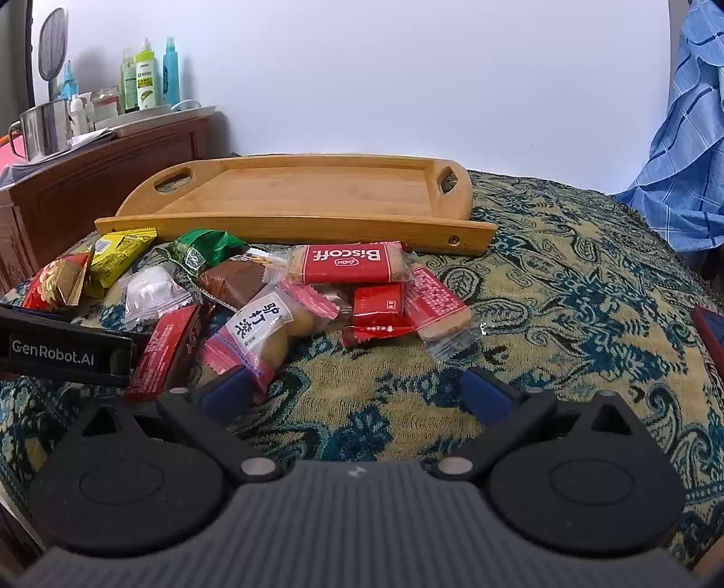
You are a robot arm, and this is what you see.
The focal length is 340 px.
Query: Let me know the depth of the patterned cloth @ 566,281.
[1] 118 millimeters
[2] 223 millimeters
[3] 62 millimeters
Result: 2
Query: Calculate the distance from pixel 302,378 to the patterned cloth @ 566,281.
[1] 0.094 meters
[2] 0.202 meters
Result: 2
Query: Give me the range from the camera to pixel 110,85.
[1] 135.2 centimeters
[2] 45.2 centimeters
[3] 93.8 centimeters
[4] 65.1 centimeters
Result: 4
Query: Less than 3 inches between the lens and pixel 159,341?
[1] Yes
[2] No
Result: 2
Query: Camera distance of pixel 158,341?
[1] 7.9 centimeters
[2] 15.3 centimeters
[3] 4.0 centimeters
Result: 2
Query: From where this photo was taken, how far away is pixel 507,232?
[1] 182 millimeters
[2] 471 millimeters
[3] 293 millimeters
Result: 3
